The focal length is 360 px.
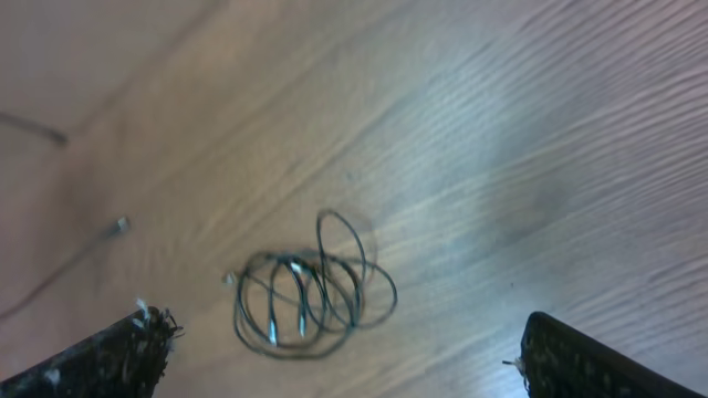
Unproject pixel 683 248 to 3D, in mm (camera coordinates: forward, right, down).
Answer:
(338, 316, 48)

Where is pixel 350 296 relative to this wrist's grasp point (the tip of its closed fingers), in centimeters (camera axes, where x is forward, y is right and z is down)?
(36.3, -0.1, 9.2)

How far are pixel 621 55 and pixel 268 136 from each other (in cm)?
40.0

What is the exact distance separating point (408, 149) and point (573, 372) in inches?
14.06

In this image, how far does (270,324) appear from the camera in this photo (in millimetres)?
500

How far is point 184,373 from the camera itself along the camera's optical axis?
564mm

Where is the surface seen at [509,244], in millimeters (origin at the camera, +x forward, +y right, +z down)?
(390, 173, 52)

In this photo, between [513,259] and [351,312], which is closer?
[513,259]

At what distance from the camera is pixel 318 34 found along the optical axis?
446 mm

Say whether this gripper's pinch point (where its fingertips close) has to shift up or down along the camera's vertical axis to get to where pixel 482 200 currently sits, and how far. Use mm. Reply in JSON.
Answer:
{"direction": "up", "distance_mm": 31}

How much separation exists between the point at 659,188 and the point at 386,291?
29.9 centimetres

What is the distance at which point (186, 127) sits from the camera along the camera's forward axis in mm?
526

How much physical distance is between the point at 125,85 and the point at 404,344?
1.849ft

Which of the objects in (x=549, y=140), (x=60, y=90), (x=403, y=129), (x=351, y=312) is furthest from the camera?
(x=60, y=90)

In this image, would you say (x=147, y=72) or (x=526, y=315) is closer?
(x=526, y=315)

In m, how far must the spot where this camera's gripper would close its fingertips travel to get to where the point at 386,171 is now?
0.34

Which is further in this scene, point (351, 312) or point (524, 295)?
point (351, 312)

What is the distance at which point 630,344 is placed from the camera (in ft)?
1.18

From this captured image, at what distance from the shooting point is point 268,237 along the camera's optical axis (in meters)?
0.49

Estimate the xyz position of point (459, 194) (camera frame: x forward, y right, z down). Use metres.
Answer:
(0.404, 0.122, -0.004)

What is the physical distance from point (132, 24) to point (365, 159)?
359 millimetres

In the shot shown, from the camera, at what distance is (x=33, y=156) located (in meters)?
0.63

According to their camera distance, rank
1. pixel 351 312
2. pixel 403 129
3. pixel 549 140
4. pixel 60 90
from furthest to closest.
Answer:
pixel 60 90
pixel 351 312
pixel 403 129
pixel 549 140

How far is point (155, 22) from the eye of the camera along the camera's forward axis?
0.48m

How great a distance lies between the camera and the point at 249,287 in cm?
50.9

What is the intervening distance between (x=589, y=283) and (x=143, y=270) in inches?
24.36

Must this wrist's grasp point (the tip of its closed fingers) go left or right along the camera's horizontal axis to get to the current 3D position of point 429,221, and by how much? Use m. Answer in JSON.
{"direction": "right", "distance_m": 0.092}
